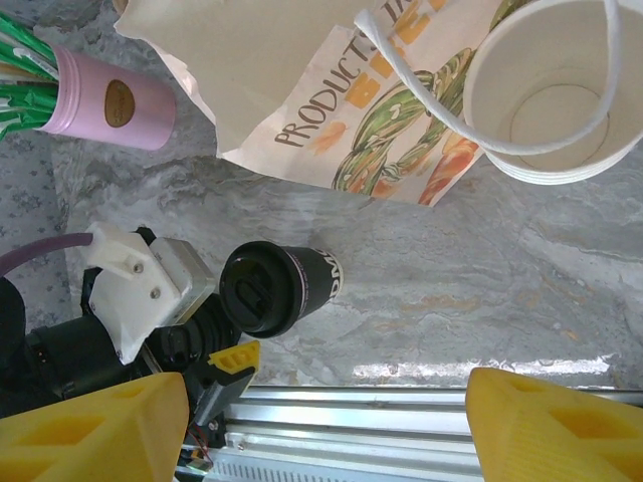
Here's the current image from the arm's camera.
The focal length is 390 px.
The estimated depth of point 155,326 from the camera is 228 mm.
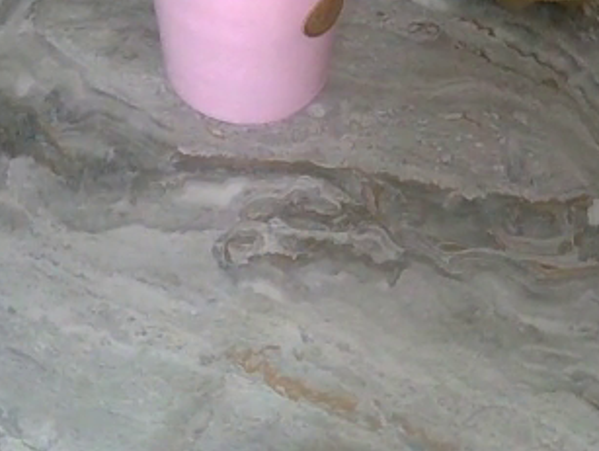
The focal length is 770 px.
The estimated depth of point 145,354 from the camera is 404 mm.
